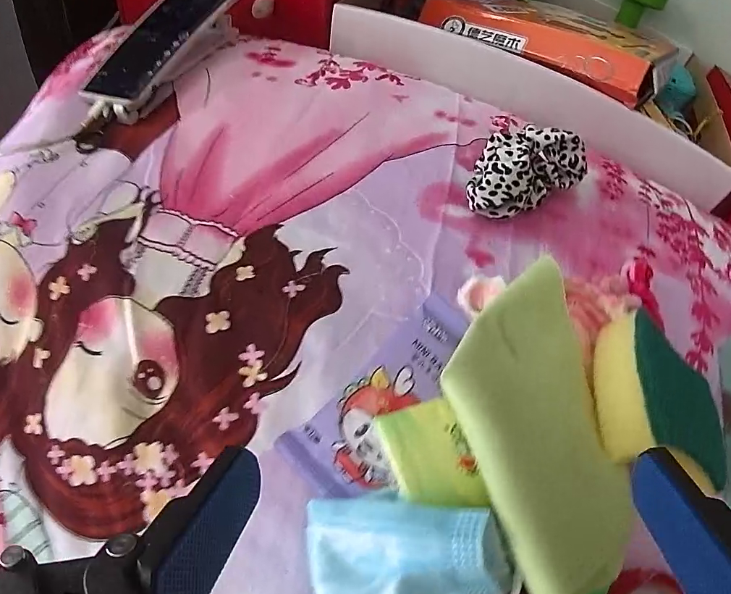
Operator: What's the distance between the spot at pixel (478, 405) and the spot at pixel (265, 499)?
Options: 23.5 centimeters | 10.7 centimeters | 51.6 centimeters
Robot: 10.7 centimeters
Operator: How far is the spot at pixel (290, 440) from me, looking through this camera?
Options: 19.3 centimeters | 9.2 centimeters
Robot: 19.3 centimeters
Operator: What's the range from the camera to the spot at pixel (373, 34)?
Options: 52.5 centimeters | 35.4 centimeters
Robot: 35.4 centimeters
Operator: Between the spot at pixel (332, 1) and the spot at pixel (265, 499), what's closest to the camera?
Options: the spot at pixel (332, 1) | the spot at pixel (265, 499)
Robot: the spot at pixel (265, 499)
